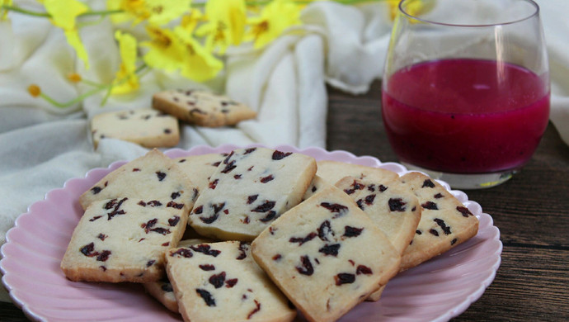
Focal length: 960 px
- the yellow flower @ (126, 65) vs the pink beverage, which is bigger irl
Format: JSON
- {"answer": "pink beverage"}
- Ranking the stack of cookies @ (168, 117) and the pink beverage by distance from the camera, which comes out farther? Format: JSON
- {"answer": "stack of cookies"}
- Can you estimate how long the stack of cookies @ (168, 117) is? (in cm) Format: JSON
- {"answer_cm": 9.6}
- Please report the distance between the lens and the yellow flower @ (126, 65). (in cm) Format: JSON
- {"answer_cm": 60.1}
